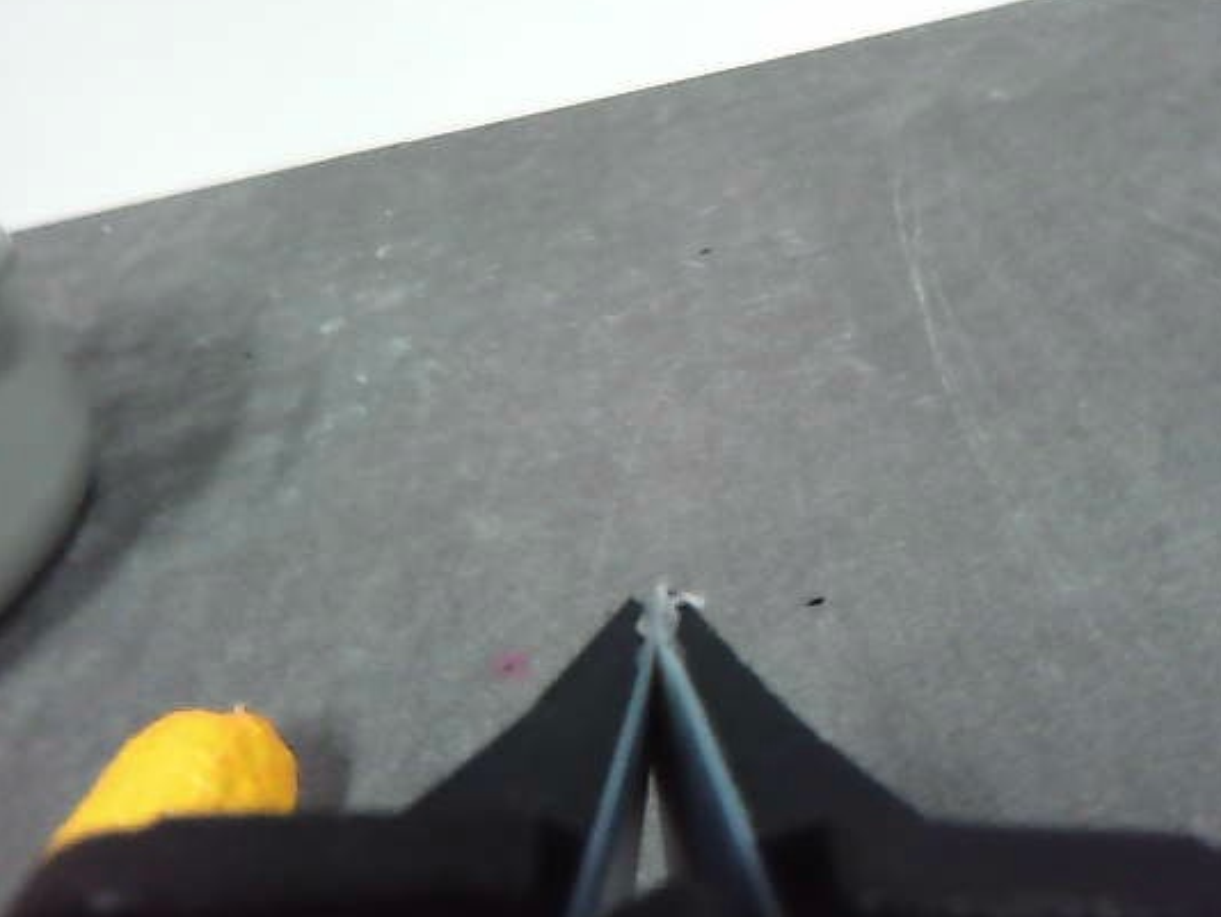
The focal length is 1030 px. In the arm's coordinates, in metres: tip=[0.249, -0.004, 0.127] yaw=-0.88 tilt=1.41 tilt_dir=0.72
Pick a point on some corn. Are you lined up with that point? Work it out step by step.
Corn: at (181, 776)
Spot straight below the gripper: below the image
Error right in the image ≈ -0.122 m
Error up in the image ≈ 0.055 m
Image right, in the arm's axes = (cos(yaw), sin(yaw)) = (cos(-0.88), sin(-0.88)) = (0.637, -0.771)
Image up, in the arm's axes = (-sin(yaw), cos(yaw)) = (0.771, 0.637)
Move = error right · image right + error up · image up = -0.122 · (0.637, -0.771) + 0.055 · (0.771, 0.637) = (-0.035, 0.129) m
New position = tip + move = (0.249, -0.004) + (-0.035, 0.129) = (0.214, 0.125) m
Distance to move = √((-0.035)² + 0.129²) = 0.134 m
Lined up (within 0.02 m)? 0.134 ≥ 0.02, so no
